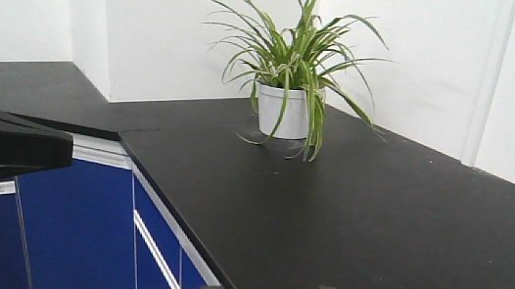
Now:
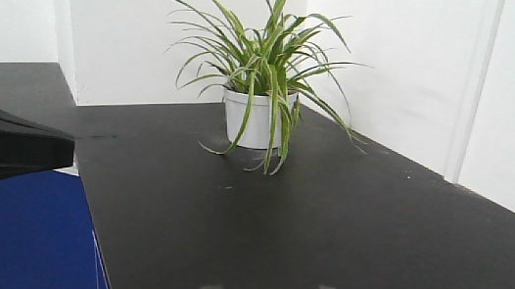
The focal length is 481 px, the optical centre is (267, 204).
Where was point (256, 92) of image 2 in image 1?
[290, 87]
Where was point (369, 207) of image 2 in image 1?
[405, 187]
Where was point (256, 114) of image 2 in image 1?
[290, 107]
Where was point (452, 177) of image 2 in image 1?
[470, 161]
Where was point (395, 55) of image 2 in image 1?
[411, 52]
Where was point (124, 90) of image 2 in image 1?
[153, 87]
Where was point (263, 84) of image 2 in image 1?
[296, 79]
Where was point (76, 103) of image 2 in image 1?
[108, 100]
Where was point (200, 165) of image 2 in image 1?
[244, 153]
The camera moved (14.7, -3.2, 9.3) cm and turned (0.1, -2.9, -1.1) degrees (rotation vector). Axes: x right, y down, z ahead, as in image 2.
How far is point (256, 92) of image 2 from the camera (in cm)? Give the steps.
Match in image 1: (290, 87)
Lens distortion: small
Without the rotation = (290, 87) rotated by (-0.1, 2.9, 1.1) degrees = (317, 88)
Disparity in x = 317 - 256 = 61 px
Pixels from centre = 317 - 267 = 50 px
Depth = (focal length × move right - pixels from centre × move ahead) / disparity = (481 × 14.7 - 50 × 9.3) / 61 = (7070.7 - 465) / 61 = 6605.7 / 61 = 108.3 cm
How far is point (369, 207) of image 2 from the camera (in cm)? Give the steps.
Match in image 1: (405, 187)
Lens distortion: small
Without the rotation = (405, 187) rotated by (-0.1, 2.9, 1.1) degrees = (432, 191)
Disparity in x = 432 - 369 = 63 px
Pixels from centre = 432 - 267 = 165 px
Depth = (focal length × move right - pixels from centre × move ahead) / disparity = (481 × 14.7 - 165 × 9.3) / 63 = (7070.7 - 1534.5) / 63 = 5536.2 / 63 = 87.9 cm
